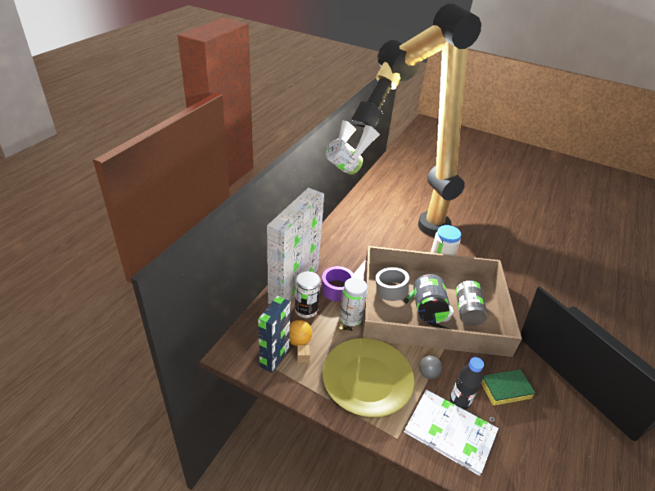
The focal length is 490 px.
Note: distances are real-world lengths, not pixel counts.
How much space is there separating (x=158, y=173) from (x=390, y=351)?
1703mm

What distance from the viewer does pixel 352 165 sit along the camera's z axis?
1.340 metres

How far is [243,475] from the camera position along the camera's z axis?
1886 mm

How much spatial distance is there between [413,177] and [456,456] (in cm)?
113.4

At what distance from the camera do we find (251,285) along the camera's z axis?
1.673m

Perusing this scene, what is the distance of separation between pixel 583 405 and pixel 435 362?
0.377 m

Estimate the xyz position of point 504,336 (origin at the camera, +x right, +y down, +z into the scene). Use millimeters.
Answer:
(452, 233, 1244)

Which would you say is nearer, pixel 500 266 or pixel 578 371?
pixel 578 371

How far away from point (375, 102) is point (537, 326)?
2.394ft

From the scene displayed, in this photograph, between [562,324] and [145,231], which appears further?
[145,231]

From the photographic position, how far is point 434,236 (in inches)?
65.00

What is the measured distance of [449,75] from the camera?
1290mm

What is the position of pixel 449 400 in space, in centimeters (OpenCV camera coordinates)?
(29.6, 37.5, 118.0)

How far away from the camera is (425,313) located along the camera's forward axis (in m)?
1.297

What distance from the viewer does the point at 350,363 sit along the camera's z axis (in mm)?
1234

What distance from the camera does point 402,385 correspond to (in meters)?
1.186

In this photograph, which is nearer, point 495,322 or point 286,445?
point 495,322
